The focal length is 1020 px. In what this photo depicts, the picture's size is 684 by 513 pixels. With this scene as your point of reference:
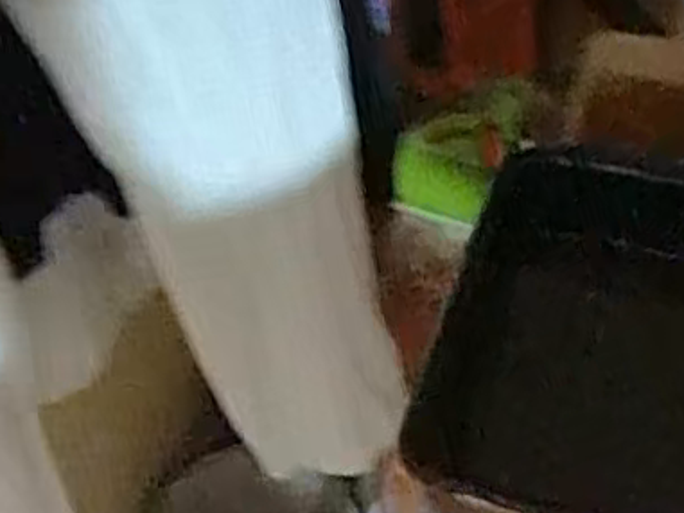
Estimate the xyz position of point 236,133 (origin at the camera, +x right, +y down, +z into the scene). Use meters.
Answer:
(-0.083, -0.097, 0.818)

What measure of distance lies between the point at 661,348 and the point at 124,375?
1.887 feet

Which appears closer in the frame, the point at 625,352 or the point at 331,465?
the point at 625,352

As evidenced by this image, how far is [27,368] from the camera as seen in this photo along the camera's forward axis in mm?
867

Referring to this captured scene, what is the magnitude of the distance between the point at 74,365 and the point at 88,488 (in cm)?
18.1

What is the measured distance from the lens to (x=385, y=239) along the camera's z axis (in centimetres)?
96.5

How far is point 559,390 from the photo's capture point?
0.576m

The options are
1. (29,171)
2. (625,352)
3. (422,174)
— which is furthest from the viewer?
(422,174)

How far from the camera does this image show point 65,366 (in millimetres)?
908

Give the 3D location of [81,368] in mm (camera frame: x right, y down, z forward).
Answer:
(-226, 98, 924)

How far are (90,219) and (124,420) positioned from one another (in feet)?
0.892

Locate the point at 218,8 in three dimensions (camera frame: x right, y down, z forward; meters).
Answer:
(-0.082, -0.166, 0.693)

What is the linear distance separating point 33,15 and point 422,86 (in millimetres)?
492

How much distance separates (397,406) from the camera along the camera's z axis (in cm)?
107.4

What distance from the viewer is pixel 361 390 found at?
104.3 centimetres

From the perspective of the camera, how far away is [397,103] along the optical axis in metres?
1.003

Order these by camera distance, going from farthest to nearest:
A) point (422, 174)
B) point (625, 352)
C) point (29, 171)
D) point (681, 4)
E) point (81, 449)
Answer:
point (681, 4), point (422, 174), point (81, 449), point (29, 171), point (625, 352)

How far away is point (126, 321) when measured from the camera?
940 millimetres

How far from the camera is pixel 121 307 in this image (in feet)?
3.027

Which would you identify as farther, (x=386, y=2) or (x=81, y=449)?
(x=81, y=449)

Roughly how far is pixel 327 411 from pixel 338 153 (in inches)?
11.60

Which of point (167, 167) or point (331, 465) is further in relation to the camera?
point (331, 465)

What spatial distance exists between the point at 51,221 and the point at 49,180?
56 millimetres
